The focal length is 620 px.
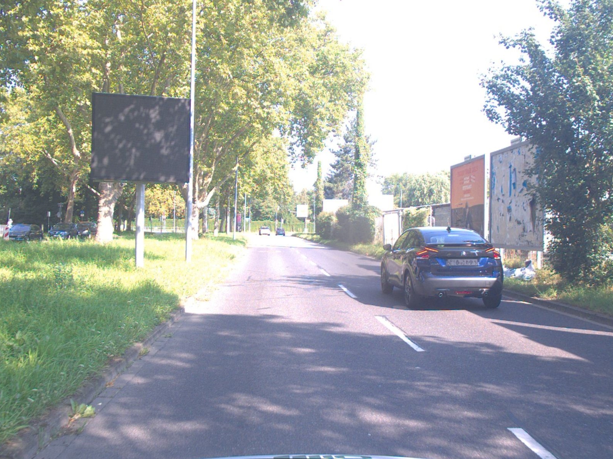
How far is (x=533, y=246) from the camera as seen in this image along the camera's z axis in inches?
633

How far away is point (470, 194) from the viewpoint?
21115 mm

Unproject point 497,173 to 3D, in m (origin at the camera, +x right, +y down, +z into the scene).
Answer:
(5.69, -1.61, 18.65)

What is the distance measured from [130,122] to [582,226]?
35.7 feet

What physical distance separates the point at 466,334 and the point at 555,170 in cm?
648

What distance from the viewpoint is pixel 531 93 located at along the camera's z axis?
13631 mm

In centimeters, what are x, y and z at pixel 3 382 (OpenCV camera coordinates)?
(-226, 109, 457)

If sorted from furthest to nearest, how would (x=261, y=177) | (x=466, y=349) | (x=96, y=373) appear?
(x=261, y=177), (x=466, y=349), (x=96, y=373)

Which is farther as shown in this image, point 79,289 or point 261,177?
point 261,177

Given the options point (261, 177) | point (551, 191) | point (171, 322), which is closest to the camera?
point (171, 322)

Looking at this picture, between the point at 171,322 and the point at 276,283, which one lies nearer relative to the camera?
the point at 171,322

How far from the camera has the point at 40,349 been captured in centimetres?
550

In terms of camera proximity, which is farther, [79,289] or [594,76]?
[594,76]

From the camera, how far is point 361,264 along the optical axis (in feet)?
82.4

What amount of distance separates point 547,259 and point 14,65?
1385cm

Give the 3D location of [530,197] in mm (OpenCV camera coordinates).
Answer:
(5121, -709, 14281)

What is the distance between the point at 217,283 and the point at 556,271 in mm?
8263

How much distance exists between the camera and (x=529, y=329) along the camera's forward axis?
914cm

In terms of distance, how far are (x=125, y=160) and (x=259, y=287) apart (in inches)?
183

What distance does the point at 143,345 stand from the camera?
24.7ft

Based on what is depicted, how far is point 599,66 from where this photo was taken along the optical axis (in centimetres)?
1182

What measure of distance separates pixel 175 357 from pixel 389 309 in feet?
16.7

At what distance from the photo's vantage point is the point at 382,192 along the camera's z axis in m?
70.2
